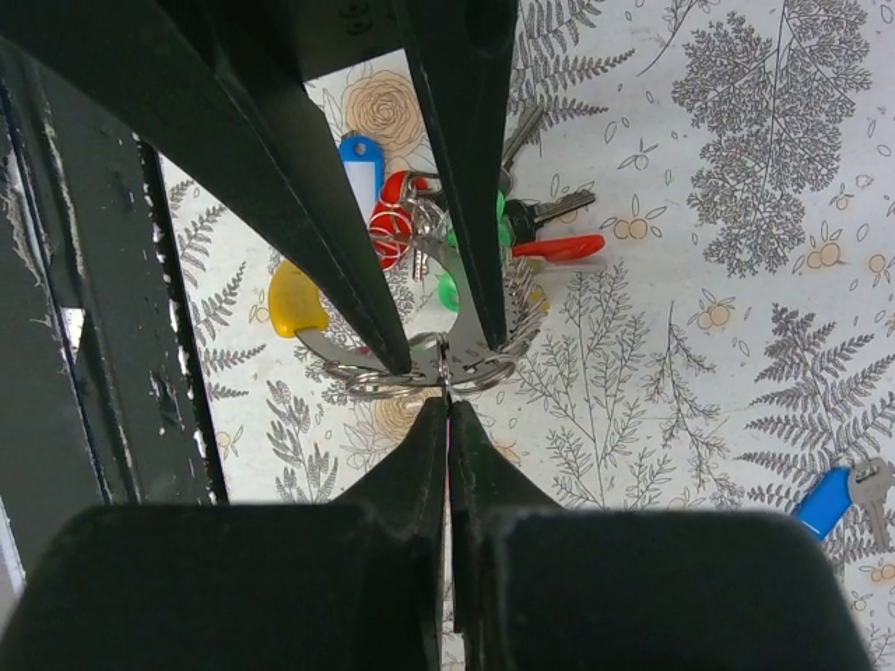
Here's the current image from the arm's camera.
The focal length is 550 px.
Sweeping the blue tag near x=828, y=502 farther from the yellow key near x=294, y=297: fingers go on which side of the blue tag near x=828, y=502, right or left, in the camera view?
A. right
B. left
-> B. left
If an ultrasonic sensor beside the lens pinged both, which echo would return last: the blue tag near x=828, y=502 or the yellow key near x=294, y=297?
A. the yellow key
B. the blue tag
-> B. the blue tag
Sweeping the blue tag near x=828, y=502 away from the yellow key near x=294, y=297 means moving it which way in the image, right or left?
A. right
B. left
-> A. right
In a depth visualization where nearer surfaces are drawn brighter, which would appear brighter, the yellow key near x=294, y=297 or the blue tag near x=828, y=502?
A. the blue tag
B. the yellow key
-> B. the yellow key
